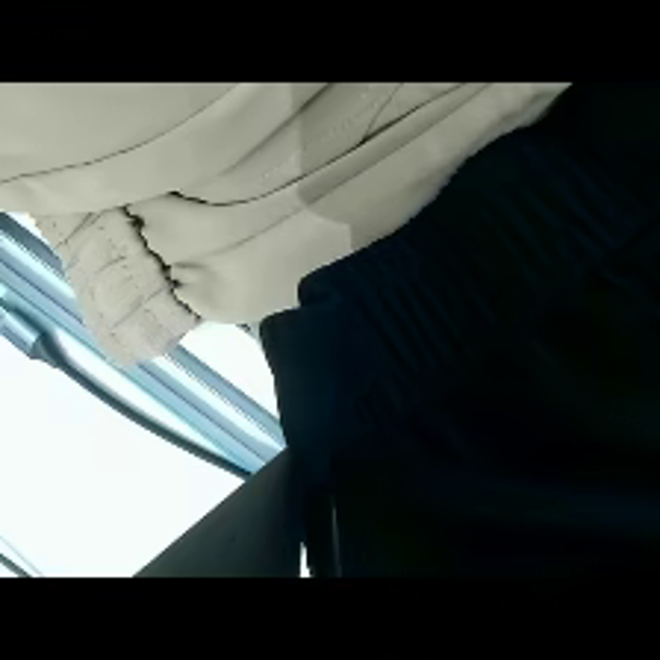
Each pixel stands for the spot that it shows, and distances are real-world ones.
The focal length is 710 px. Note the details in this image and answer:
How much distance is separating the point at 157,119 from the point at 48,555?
10.03 inches

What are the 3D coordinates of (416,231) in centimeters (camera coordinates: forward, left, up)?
(20.9, -3.2, 3.3)

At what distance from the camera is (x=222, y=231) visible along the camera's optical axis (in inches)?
8.79

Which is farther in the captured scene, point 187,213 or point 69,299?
point 69,299

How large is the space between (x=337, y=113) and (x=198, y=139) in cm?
3.8

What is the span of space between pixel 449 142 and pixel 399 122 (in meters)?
0.015

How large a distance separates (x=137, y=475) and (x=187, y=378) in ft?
0.191

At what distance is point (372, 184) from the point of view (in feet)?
0.655

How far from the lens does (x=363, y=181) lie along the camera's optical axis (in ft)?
0.655

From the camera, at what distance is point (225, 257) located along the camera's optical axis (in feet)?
0.756

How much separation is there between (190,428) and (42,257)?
98 millimetres

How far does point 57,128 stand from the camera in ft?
0.632

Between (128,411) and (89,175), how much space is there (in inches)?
5.09

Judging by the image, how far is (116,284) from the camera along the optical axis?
25.6 cm

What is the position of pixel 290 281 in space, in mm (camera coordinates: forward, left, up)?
(227, 6, 19)

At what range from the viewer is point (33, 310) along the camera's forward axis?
0.312m

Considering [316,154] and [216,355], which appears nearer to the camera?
[316,154]

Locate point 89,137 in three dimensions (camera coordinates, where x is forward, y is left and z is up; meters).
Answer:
(0.194, 0.060, 0.056)

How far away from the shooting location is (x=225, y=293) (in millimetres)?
239

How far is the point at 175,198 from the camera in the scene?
0.731 ft

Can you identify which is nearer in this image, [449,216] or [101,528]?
[449,216]
